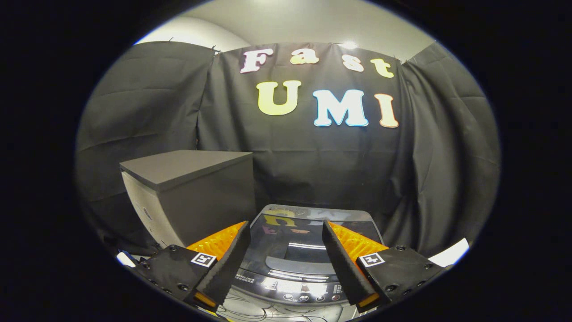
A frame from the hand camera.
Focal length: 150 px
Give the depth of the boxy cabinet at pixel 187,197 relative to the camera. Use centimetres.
21.5 centimeters
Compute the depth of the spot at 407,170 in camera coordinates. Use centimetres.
78.9 centimeters
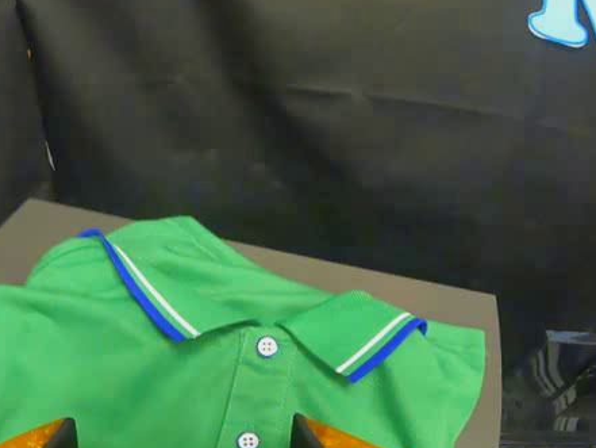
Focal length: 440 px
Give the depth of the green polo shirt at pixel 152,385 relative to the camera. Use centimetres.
18.2 centimeters
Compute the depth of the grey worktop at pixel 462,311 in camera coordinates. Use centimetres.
28.9 centimeters
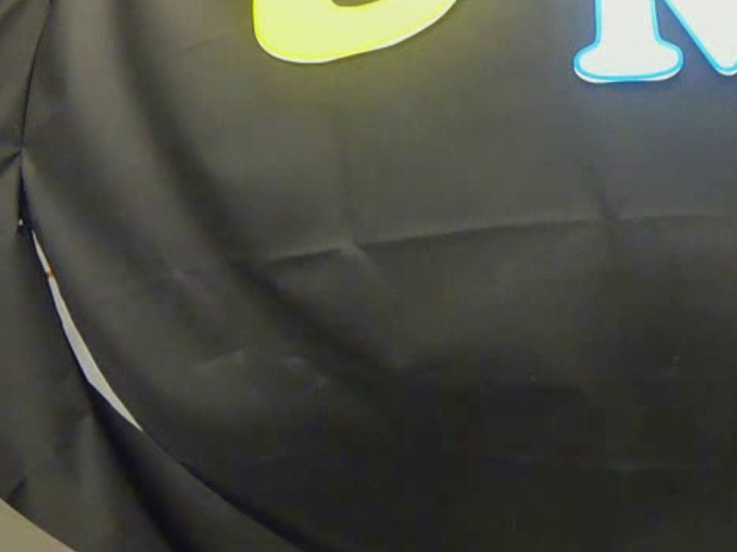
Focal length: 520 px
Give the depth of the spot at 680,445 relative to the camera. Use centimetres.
58.4 centimeters
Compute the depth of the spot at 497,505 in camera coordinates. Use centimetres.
74.7 centimeters
